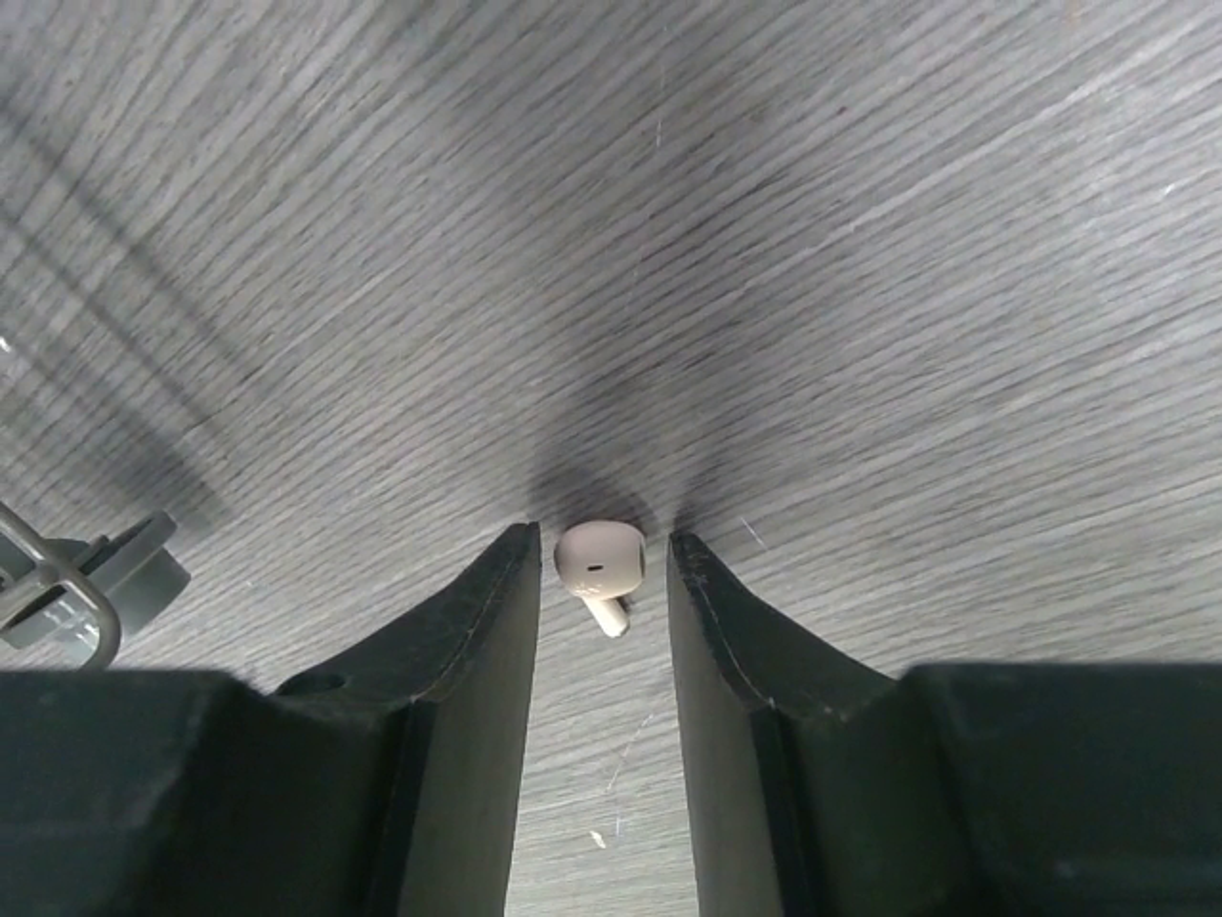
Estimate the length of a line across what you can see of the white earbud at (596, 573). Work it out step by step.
Actual size ~ 1.7 cm
Edge pixels: (556, 561), (639, 586)
Size in the image = sqrt((639 - 556)**2 + (586 - 561)**2) = 87 px
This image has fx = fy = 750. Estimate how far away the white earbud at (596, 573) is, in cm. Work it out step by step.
Distance from the camera = focal length * actual size / size in the image = 750 * 1.7 / 87 = 14.7 cm
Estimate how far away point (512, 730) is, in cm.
11.2
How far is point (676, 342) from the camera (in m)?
0.125
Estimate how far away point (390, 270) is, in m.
0.128
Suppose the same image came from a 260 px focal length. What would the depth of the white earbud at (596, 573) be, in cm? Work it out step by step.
Distance from the camera = focal length * actual size / size in the image = 260 * 1.7 / 87 = 5.1 cm
